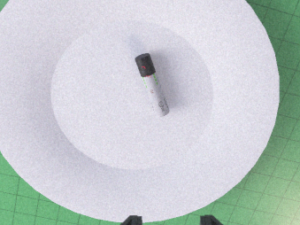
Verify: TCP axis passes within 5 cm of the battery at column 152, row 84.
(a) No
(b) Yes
(b)
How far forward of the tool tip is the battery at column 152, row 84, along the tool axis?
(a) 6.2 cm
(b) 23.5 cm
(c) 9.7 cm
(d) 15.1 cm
(c)
